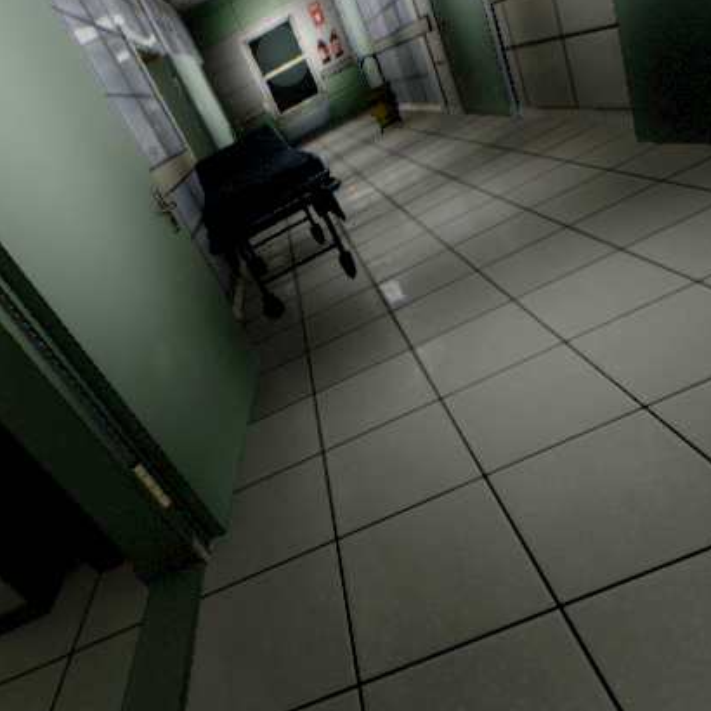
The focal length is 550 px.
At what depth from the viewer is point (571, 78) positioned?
4.46 meters

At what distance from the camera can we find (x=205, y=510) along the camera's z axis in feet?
6.13

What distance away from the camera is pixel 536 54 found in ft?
15.8

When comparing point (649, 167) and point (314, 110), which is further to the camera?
point (314, 110)

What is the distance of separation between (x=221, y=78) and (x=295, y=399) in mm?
12139

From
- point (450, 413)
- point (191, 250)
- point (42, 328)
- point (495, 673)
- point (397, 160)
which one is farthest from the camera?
point (397, 160)

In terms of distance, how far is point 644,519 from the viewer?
1339 millimetres

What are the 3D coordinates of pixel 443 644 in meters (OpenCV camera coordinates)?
(0.21, 0.68, 1.26)

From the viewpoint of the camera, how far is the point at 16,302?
1.49m

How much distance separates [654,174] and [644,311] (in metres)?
1.39

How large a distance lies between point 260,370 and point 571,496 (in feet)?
6.62

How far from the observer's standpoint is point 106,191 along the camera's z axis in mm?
2187

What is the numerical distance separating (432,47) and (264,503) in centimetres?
699

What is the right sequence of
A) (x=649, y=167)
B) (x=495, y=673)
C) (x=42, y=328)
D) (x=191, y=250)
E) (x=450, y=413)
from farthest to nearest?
(x=649, y=167) > (x=191, y=250) > (x=450, y=413) > (x=42, y=328) > (x=495, y=673)

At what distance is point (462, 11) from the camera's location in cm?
592

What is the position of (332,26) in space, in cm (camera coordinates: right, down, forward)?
(-54, -699, 1266)

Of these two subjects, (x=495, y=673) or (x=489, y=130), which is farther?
(x=489, y=130)

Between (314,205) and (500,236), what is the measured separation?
1076mm

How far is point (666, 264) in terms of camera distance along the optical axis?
7.48ft

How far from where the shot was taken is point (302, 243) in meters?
5.27

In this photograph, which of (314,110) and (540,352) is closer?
(540,352)

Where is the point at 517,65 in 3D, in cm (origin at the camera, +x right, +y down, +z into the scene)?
(142, -253, 525)

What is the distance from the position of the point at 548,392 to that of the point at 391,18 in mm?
8370
